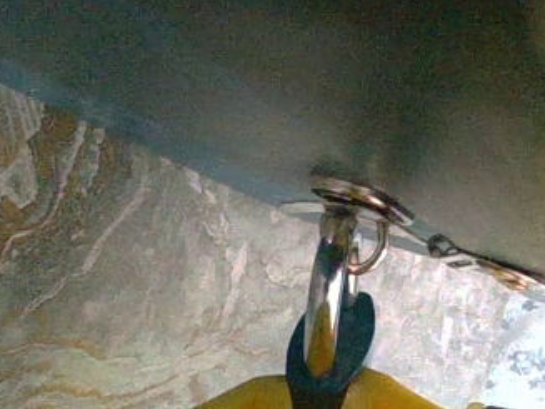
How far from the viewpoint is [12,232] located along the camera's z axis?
3.75 inches

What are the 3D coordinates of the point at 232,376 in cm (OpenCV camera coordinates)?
(-1.0, 4.2, 16.5)

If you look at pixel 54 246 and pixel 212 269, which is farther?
pixel 212 269

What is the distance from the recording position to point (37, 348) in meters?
0.106

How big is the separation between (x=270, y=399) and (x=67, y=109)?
0.050 m

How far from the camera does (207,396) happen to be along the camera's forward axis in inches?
6.16

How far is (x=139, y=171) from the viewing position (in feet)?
0.378

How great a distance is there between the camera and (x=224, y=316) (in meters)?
0.154

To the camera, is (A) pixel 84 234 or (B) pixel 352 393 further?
(A) pixel 84 234

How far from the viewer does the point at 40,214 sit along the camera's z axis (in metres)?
0.099

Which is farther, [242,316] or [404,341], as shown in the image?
[404,341]

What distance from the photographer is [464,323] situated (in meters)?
0.421

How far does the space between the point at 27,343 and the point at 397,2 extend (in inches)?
3.23

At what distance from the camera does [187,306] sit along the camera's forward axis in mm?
139

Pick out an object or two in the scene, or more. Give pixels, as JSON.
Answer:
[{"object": "metal ring", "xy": [359, 206]}]

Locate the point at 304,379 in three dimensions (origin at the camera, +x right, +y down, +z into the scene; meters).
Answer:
(0.004, 0.024, 0.090)
